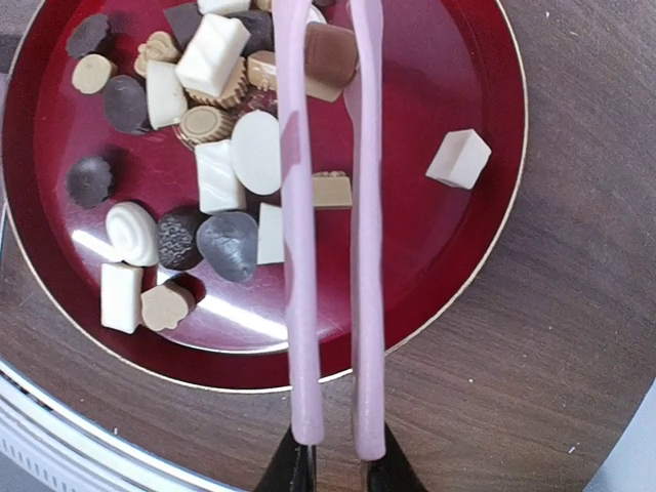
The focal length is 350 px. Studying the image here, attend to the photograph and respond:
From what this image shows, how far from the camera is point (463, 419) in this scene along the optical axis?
19.8cm

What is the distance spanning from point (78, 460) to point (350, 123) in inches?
12.86

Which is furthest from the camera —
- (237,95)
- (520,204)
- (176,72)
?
(520,204)

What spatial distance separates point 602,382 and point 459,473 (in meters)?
0.133

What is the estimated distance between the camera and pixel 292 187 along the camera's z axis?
0.065 meters

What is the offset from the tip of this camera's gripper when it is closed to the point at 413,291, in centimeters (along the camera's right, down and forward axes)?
(4.1, -2.9, 8.7)

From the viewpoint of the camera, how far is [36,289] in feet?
0.580

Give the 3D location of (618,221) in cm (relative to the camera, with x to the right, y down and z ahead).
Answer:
(19.8, -1.5, 18.5)

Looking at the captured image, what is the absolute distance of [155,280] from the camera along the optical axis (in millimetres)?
175

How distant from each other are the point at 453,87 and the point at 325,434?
0.217 meters

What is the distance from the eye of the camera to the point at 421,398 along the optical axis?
195 mm

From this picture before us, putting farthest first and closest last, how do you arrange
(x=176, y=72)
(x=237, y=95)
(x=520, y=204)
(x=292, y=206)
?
(x=520, y=204) → (x=237, y=95) → (x=176, y=72) → (x=292, y=206)

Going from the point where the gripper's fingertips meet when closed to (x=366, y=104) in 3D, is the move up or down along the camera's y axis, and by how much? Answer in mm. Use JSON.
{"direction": "up", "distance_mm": 85}

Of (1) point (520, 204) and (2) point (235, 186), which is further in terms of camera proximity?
(1) point (520, 204)

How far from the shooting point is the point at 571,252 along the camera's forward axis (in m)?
0.186

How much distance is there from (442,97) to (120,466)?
0.338 meters

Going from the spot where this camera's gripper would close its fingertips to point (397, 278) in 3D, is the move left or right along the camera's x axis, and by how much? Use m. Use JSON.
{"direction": "right", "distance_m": 0.032}

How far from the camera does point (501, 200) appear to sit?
0.515 ft

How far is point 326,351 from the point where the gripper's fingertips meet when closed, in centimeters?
8.5

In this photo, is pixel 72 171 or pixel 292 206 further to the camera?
pixel 72 171

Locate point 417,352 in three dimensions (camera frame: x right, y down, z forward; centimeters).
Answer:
(4.9, 6.3, 19.0)

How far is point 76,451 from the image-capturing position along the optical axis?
7.62 inches

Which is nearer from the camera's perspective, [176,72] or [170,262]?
[176,72]

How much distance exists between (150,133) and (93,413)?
0.653 feet

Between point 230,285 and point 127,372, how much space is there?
99 millimetres

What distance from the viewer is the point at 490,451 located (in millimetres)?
204

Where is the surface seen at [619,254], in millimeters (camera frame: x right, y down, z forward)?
(203, 8, 188)
